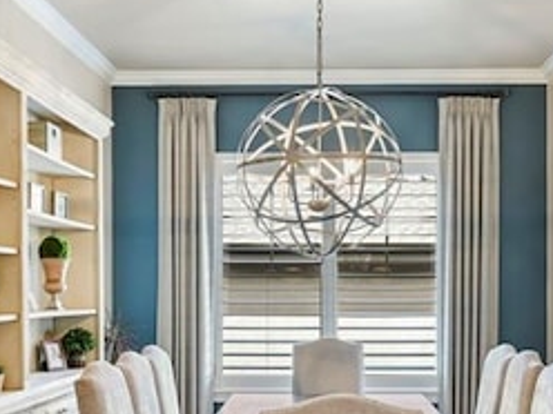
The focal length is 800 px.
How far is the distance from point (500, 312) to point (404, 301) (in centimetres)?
69

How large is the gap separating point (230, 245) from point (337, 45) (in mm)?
1604

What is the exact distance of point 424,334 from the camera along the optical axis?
5.62 meters

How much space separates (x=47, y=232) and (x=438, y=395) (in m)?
2.82

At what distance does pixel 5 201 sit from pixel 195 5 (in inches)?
61.8

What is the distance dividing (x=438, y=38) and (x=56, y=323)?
9.52 ft

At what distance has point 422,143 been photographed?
5785mm

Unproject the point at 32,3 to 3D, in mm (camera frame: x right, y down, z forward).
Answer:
(-1298, -1074, 4542)

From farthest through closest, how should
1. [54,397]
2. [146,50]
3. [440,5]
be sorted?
[146,50] → [440,5] → [54,397]

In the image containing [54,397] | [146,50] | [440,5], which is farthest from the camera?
[146,50]

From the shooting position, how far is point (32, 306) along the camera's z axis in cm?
419

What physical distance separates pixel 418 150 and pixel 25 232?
3014mm

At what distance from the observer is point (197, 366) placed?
18.0 feet

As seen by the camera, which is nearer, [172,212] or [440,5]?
[440,5]

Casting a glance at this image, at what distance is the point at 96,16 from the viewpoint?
4.84 meters

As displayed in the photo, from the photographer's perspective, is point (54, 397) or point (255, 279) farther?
point (255, 279)

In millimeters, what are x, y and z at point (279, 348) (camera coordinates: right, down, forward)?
(27, 1027, 5695)

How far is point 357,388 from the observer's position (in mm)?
4556

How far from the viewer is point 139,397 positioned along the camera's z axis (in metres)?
3.52

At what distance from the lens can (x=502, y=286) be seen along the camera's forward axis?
5.58 m

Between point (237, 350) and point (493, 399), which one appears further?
point (237, 350)

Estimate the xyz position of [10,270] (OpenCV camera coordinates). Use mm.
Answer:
(-1214, 301, 3736)

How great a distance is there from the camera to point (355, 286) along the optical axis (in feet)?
18.7
